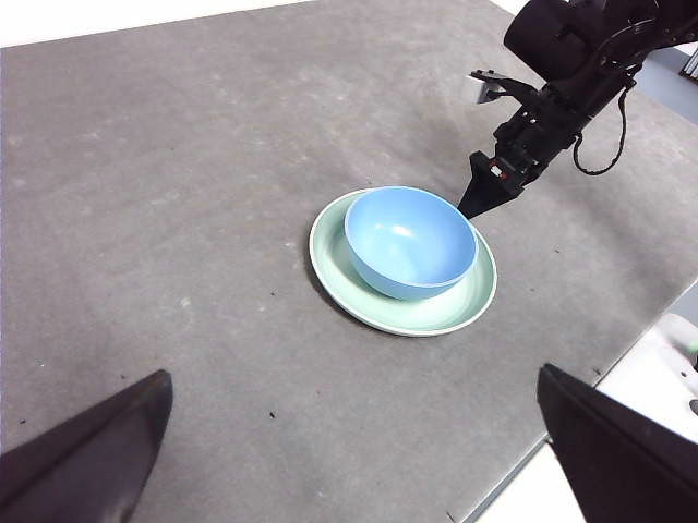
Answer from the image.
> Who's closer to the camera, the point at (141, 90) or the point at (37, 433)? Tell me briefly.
The point at (37, 433), I think.
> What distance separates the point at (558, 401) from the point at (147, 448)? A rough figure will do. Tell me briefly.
Estimated: 4 inches.
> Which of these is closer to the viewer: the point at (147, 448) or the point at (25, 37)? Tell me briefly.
the point at (147, 448)
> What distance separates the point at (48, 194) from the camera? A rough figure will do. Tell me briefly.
Close to 20 inches.
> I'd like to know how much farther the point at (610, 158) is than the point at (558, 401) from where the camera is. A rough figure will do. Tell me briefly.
Around 25 inches, I think.
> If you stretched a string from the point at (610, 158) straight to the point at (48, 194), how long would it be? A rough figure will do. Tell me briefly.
Looks like 29 inches.
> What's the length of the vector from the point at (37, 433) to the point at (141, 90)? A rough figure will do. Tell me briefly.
Best guess: 18 inches.
